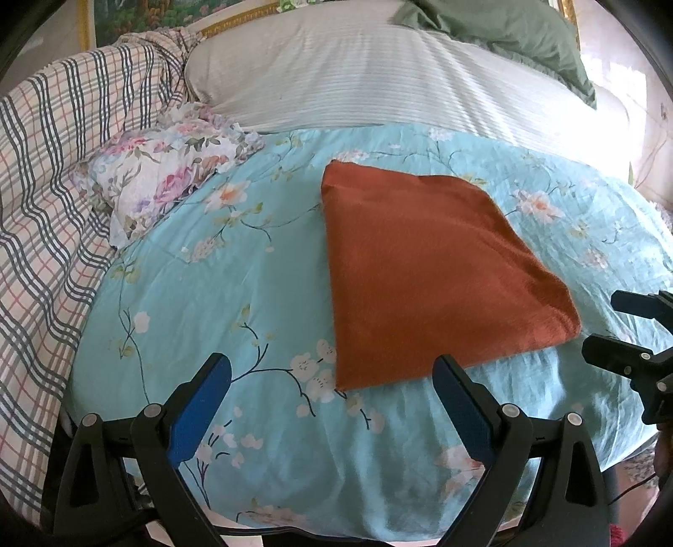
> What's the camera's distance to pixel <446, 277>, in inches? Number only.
8.4
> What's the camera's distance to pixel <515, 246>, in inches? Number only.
9.2
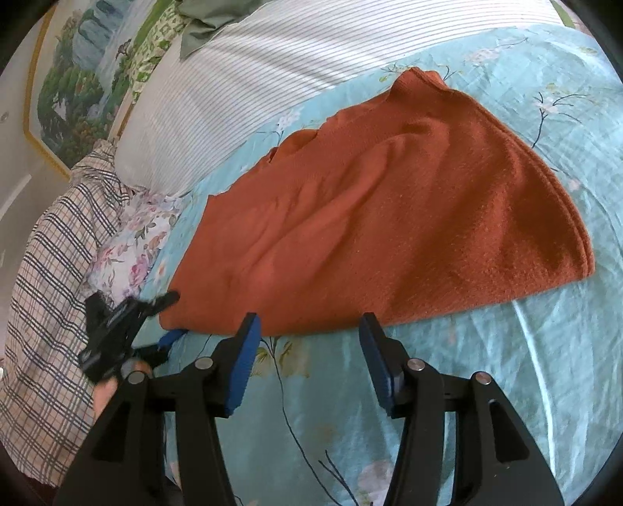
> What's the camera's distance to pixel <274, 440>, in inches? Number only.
4.8
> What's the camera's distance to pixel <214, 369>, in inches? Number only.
2.8
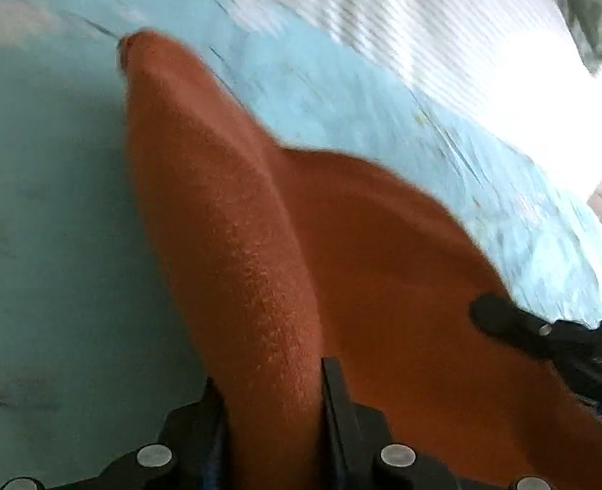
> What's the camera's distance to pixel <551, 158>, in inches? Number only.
28.2
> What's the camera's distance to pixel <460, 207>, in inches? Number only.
16.5
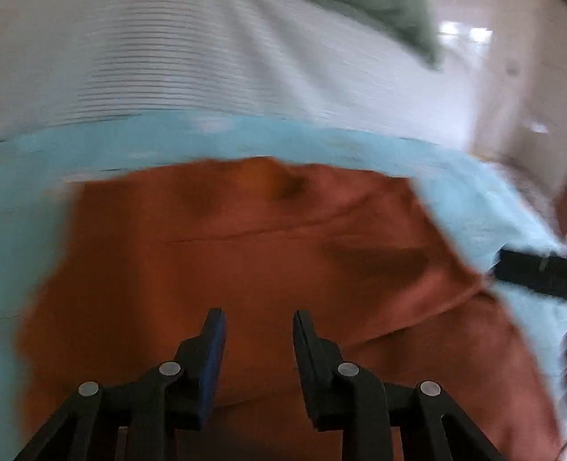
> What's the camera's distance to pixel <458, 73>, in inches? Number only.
23.7
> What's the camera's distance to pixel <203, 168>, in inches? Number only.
12.1
